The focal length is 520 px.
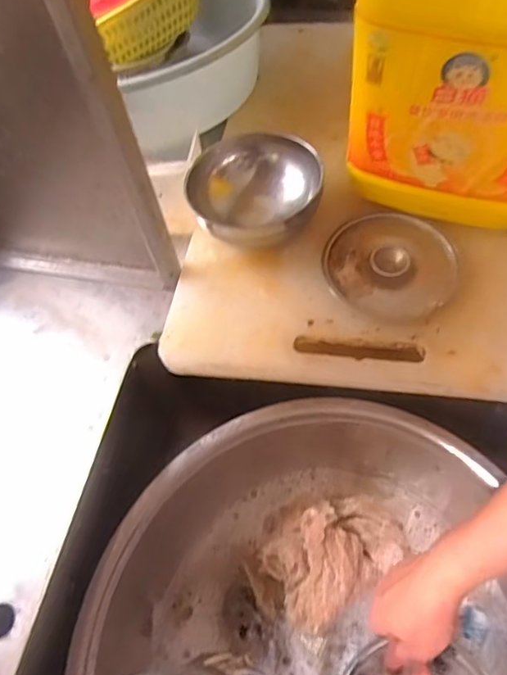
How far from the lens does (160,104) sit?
516 mm

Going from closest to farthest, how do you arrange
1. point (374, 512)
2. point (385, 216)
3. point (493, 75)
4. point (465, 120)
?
point (493, 75) → point (465, 120) → point (385, 216) → point (374, 512)

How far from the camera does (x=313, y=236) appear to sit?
1.648ft

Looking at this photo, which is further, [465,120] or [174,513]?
[174,513]

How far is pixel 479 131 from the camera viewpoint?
381mm

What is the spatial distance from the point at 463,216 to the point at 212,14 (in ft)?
1.489

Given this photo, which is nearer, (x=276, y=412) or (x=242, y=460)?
(x=276, y=412)

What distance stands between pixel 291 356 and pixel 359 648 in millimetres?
282

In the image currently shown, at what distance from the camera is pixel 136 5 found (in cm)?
52.1

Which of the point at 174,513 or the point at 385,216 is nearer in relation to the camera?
the point at 385,216

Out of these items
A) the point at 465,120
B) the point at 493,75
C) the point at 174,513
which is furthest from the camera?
the point at 174,513

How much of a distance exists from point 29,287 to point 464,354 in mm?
416

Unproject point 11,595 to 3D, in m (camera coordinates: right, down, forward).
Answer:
(-0.168, 0.179, 0.409)

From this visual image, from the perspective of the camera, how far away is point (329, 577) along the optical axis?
50.9cm

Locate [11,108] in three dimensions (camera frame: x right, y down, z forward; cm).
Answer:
(-17.6, -16.8, 38.2)

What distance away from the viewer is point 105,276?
0.536 metres

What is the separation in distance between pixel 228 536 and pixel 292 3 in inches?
42.73

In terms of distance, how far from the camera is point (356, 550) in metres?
0.514

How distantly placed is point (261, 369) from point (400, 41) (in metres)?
0.275

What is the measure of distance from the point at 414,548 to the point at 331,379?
0.731ft

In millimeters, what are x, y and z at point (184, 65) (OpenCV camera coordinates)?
(-67, -264, 489)

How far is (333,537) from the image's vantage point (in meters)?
0.515

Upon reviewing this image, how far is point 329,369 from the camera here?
1.434ft
